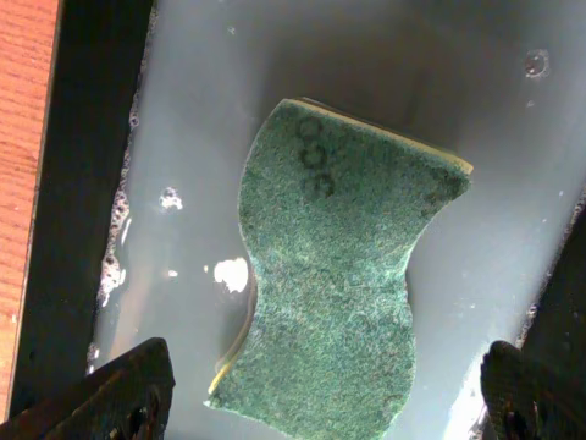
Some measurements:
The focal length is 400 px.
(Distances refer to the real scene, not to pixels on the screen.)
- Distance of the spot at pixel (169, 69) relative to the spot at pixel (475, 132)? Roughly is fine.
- The straight-line distance between the spot at pixel (475, 132) and the spot at pixel (169, 69) is 0.11 meters.
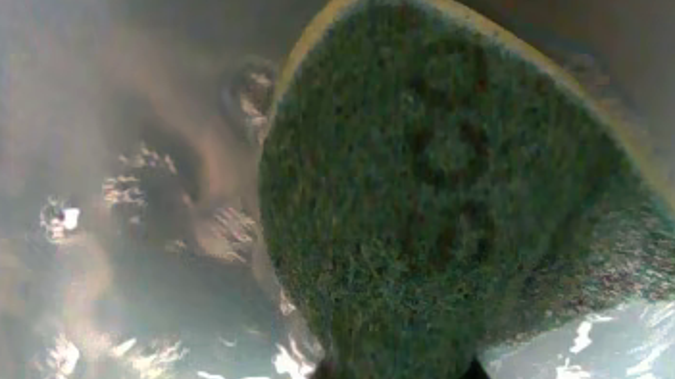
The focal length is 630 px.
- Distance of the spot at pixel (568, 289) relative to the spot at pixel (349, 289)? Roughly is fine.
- The straight-line distance between the spot at pixel (349, 289) and the spot at pixel (568, 289) is 0.03 meters.
